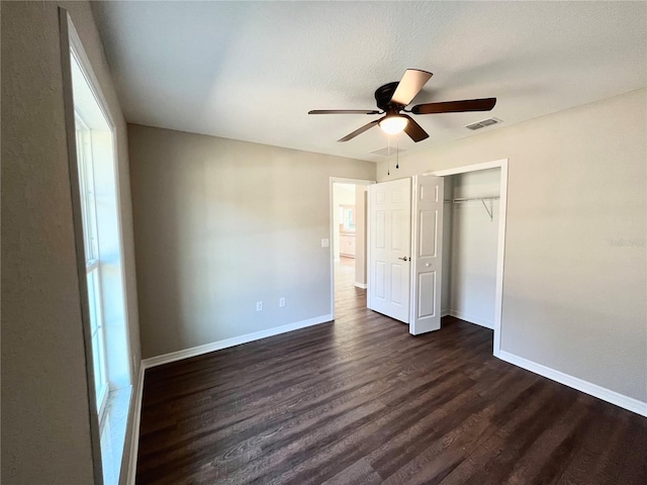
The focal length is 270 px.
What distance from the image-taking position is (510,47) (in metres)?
1.55

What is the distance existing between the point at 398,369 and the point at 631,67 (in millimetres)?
2875

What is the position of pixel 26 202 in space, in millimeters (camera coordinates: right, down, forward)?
(-609, -82, 552)

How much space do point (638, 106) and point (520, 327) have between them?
2076mm

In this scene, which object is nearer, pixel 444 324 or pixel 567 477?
pixel 567 477

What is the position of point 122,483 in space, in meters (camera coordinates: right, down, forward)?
(-0.97, 1.16, 1.30)

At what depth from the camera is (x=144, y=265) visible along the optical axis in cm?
273

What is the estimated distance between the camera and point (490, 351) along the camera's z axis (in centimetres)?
305

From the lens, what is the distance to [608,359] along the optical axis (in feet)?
7.35

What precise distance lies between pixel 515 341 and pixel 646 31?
101 inches

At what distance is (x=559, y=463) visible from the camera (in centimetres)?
168

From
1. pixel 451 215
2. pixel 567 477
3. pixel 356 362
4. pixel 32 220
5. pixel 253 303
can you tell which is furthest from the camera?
pixel 451 215

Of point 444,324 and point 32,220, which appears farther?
point 444,324

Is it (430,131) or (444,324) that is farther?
(444,324)

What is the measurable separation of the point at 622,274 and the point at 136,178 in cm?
435

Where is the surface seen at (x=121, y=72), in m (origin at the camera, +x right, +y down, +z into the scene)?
(-1.31, -1.11, 1.75)

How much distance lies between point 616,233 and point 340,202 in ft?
29.0

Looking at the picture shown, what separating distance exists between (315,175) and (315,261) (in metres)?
1.20

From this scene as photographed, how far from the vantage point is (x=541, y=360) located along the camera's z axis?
8.64 feet

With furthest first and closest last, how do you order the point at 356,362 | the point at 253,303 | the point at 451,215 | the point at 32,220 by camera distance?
the point at 451,215 > the point at 253,303 > the point at 356,362 > the point at 32,220

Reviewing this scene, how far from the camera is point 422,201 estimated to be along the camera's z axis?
11.1 ft

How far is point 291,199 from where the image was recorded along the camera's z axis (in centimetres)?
355

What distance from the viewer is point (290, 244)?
11.8ft
